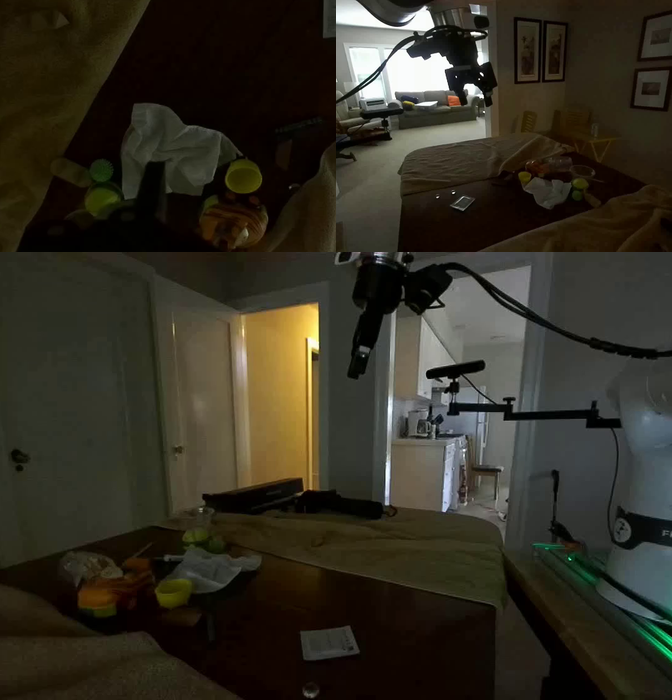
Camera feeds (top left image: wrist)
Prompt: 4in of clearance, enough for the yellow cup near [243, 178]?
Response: Yes

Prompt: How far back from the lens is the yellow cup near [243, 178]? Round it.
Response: Close to 0.66m.

